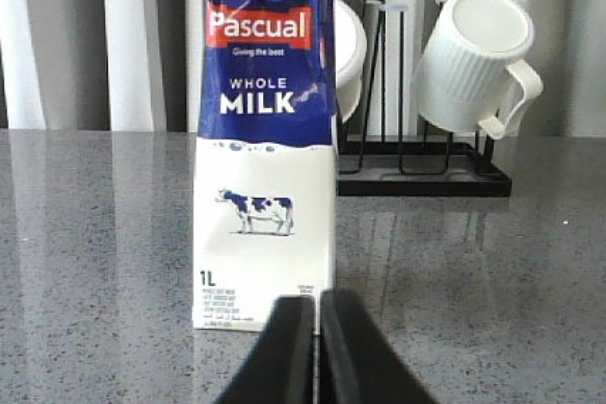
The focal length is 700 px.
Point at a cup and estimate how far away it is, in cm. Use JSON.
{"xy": [465, 71], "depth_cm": 54.3}
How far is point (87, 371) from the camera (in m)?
0.339
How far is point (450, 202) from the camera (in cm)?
58.2
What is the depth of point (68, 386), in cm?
32.7
